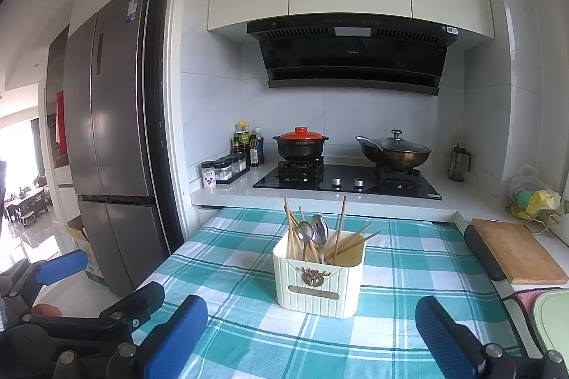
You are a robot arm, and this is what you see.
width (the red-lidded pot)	8.0 inches
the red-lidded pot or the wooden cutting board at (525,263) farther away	the red-lidded pot
